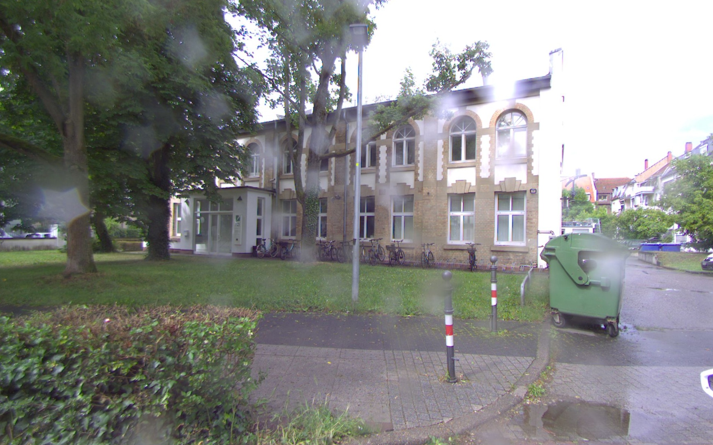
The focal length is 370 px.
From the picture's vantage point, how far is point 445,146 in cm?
1741

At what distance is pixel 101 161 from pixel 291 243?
9609 millimetres

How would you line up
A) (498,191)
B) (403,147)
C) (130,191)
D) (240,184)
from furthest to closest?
1. (240,184)
2. (403,147)
3. (498,191)
4. (130,191)

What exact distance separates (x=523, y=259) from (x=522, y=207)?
218cm

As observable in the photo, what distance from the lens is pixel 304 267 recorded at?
1151cm

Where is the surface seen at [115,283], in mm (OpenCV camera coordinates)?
(-5219, 1268, 8079)

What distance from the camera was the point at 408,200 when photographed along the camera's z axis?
1895 centimetres

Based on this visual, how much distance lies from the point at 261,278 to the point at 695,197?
26.4 m

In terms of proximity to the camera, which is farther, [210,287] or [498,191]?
[498,191]

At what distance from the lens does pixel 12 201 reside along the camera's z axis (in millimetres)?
11357

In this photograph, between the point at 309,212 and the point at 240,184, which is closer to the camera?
the point at 309,212

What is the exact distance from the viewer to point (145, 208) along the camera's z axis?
50.7 ft

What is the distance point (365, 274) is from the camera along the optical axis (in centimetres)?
997

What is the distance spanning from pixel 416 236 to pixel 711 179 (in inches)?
822

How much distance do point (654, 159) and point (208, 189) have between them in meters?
95.1

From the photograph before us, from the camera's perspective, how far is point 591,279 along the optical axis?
17.6 feet

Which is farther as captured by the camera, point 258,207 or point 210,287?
point 258,207

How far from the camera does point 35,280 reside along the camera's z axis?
7.64 meters

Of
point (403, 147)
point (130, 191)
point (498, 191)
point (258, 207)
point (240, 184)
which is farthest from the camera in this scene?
point (258, 207)

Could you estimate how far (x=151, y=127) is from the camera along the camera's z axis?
1326 centimetres

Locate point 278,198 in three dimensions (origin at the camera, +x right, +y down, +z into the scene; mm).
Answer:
(-4599, -1403, 22075)

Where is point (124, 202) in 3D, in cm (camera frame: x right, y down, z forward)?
(-800, -67, 1286)

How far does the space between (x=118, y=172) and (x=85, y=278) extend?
242 inches
